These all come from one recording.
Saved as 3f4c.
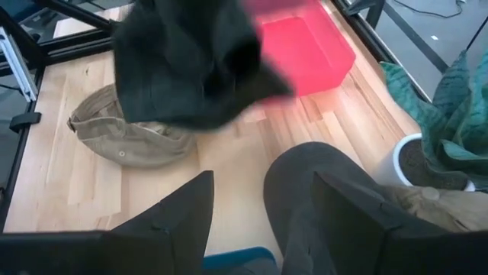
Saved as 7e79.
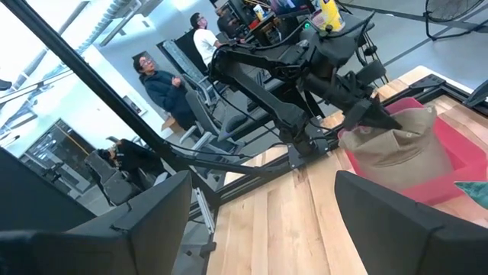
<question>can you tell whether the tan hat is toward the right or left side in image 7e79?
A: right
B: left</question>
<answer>A</answer>
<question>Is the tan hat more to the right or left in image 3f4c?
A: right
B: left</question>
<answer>B</answer>
